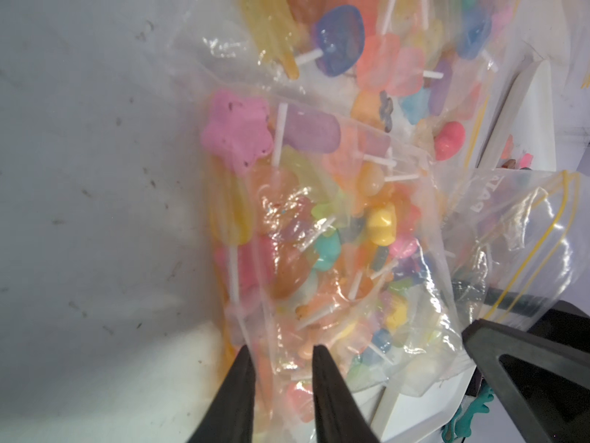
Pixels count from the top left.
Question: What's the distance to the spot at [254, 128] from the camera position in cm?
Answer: 7.6 cm from the camera.

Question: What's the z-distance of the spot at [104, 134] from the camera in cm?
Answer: 6.5 cm from the camera.

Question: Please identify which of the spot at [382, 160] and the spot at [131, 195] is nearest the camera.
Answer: It's the spot at [131, 195].

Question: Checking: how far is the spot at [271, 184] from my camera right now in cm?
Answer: I'd say 8.5 cm.

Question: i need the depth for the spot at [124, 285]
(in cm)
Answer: It's roughly 7.8 cm from the lens.

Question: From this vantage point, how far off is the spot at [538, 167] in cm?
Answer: I'd estimate 34.8 cm.

